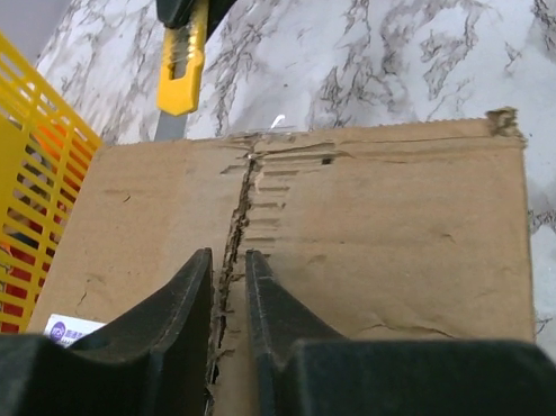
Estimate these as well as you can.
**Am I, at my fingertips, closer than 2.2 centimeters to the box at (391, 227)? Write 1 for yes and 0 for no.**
0

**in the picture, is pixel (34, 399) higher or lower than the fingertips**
Lower.

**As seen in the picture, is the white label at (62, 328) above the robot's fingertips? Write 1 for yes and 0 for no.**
0.

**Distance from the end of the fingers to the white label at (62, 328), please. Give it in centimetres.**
7.9 centimeters.

